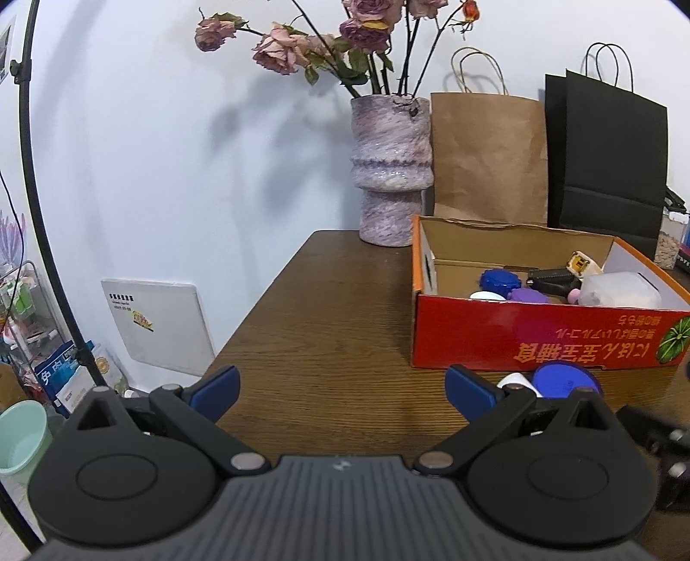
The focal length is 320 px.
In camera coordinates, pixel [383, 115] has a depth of 16.2 inches.
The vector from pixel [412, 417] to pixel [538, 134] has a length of 19.6 inches.
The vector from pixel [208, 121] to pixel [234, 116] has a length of 2.6 inches.
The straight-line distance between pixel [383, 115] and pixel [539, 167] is 11.0 inches.
